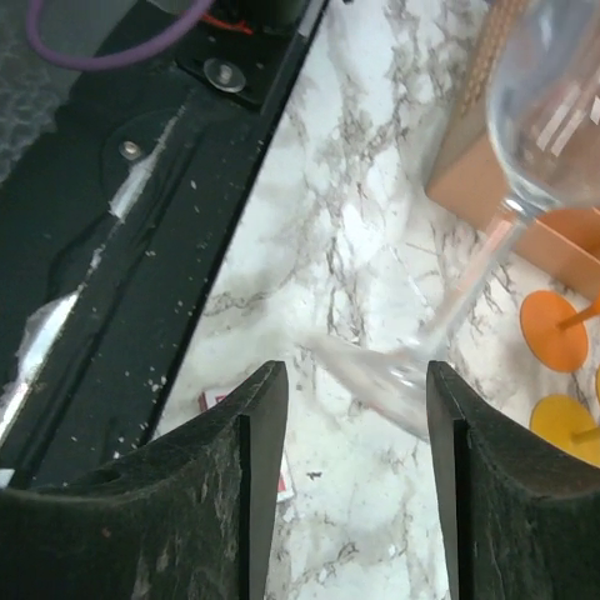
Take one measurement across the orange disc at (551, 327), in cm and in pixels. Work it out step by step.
Real size ≈ 7.3 cm
Opposite edges: (534, 292), (573, 370)
Size in the image = √((573 - 534)² + (370 - 292)²) = 87 px
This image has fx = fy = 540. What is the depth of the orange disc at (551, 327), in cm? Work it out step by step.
Distance = focal length · real size / size in the image = 540 · 7.3 / 87 = 45.3 cm
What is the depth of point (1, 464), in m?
0.252
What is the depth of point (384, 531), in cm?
32.5
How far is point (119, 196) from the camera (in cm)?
33.1
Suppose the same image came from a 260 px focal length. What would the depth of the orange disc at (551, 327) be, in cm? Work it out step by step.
Distance = focal length · real size / size in the image = 260 · 7.3 / 87 = 21.8 cm
